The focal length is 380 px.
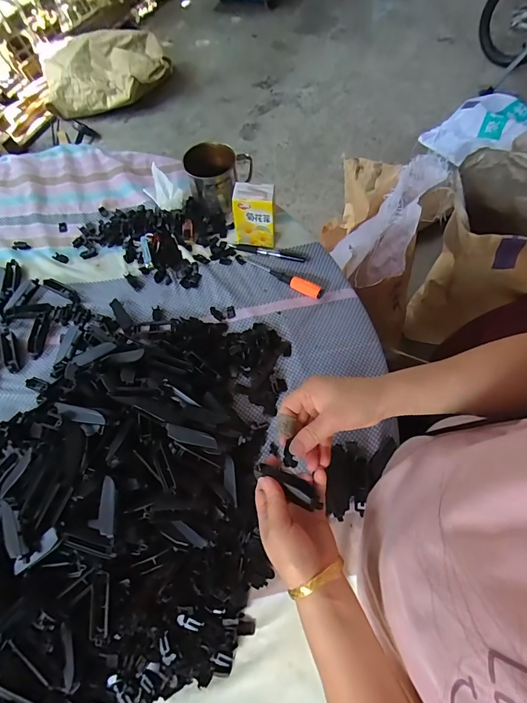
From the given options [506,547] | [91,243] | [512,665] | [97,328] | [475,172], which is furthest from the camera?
[475,172]

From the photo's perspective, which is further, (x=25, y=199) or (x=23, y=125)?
(x=23, y=125)

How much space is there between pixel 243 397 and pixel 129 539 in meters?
0.23

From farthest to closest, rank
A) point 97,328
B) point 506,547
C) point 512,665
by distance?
point 97,328
point 506,547
point 512,665

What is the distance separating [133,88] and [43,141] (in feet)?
2.08

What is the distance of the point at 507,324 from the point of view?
104.7 centimetres

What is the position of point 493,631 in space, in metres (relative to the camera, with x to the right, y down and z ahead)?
(0.116, 0.141, 0.192)

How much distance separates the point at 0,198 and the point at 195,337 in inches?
21.74

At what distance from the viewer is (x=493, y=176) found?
42.56 inches

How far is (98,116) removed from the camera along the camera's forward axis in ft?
7.53

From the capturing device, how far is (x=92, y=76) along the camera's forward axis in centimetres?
221.6

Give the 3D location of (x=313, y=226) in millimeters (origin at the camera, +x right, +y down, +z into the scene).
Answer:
(221, -558, 1693)

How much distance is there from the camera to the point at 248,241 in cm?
67.9

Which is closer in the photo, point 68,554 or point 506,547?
point 506,547

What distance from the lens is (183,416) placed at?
50.3cm

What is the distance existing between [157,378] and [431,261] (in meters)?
1.51

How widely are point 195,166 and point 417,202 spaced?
534 mm

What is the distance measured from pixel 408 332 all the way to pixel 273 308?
1008 mm

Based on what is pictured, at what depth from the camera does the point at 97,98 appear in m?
2.21

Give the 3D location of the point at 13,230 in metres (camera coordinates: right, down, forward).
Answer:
(-0.480, -0.234, 0.732)

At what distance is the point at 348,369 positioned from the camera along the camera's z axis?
586mm

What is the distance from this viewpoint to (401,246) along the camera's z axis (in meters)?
1.08

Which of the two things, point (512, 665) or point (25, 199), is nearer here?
point (512, 665)
